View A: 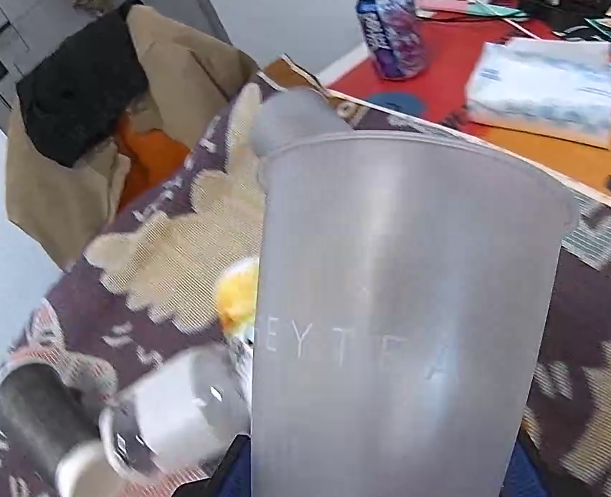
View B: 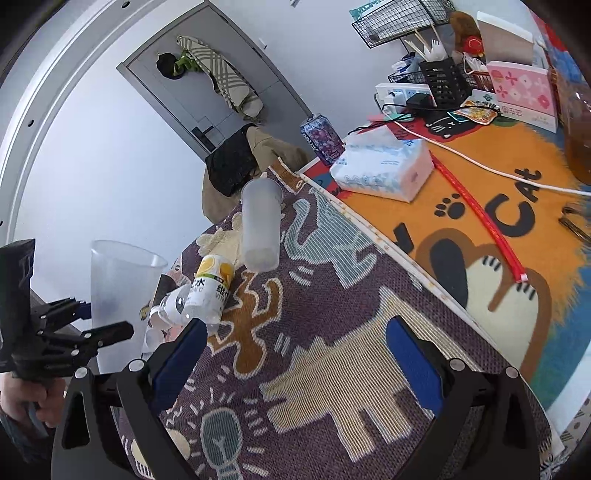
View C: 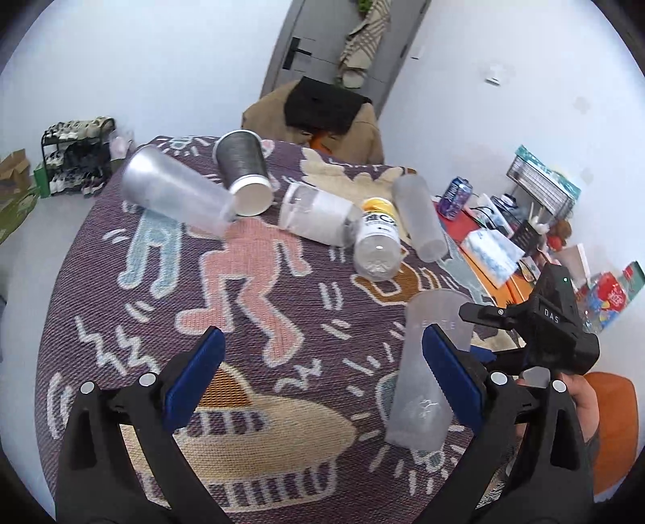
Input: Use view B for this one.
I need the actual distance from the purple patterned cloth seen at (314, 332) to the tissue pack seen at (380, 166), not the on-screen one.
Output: Around 21.5cm
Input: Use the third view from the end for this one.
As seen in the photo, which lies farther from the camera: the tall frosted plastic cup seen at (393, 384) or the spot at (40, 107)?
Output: The spot at (40, 107)
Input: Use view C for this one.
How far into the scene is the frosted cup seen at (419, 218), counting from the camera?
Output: Around 41.0cm
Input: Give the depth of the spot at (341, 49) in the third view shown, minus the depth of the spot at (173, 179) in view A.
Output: 72.5cm
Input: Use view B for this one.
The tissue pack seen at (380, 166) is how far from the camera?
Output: Around 26.0cm
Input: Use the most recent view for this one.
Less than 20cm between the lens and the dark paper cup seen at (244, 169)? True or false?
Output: False
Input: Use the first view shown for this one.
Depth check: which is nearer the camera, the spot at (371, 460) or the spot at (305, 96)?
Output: The spot at (371, 460)
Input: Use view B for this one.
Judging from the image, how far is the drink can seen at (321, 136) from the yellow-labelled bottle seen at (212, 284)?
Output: Around 34.6cm
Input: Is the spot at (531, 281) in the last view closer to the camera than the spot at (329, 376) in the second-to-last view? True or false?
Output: False
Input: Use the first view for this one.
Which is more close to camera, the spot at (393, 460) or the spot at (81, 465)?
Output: The spot at (393, 460)
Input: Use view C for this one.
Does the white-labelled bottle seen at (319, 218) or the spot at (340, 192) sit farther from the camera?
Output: The spot at (340, 192)
